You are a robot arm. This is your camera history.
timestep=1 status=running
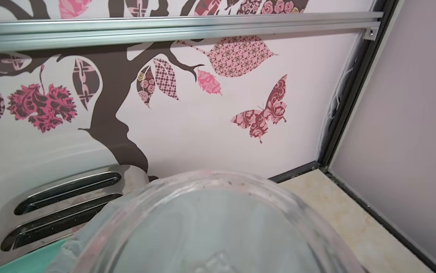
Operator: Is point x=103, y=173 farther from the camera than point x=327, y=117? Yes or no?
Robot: no
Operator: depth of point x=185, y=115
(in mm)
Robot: 468 mm
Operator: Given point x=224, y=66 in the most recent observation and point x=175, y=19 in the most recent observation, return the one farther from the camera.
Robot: point x=224, y=66 in the most recent observation
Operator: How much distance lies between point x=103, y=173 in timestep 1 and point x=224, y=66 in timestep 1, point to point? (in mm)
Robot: 305 mm
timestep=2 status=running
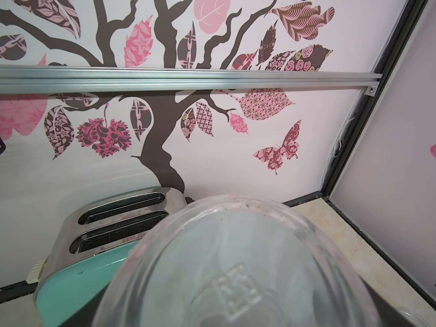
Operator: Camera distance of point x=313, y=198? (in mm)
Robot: 729 mm
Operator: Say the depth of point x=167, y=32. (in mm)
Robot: 308 mm
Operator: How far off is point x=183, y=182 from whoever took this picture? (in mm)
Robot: 508 mm
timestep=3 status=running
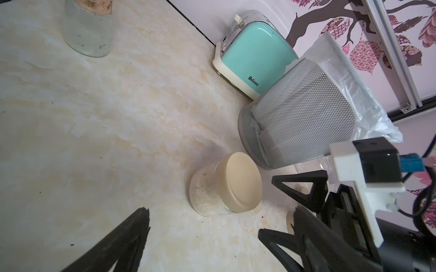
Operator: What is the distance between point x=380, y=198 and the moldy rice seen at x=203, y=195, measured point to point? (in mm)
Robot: 200 mm
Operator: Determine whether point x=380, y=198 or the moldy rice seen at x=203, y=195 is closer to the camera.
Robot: point x=380, y=198
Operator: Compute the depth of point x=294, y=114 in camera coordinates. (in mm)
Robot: 358 mm
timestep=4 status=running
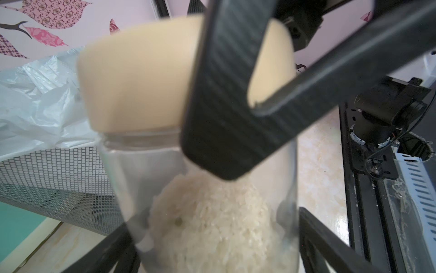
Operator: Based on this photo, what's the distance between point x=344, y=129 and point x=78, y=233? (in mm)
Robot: 680 mm
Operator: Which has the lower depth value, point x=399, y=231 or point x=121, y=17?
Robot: point x=399, y=231
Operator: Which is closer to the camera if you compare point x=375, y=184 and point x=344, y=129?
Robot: point x=375, y=184
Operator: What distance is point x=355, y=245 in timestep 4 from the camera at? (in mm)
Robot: 244 mm
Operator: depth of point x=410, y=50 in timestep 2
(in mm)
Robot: 444 mm
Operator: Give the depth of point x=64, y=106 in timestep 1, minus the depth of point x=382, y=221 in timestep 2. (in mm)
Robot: -228 mm
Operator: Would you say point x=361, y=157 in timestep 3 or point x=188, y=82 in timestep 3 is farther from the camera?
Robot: point x=188, y=82 in timestep 3
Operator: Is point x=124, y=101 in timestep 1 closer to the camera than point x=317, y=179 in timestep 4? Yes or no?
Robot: no
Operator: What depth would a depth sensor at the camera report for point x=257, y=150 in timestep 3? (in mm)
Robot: 433 mm
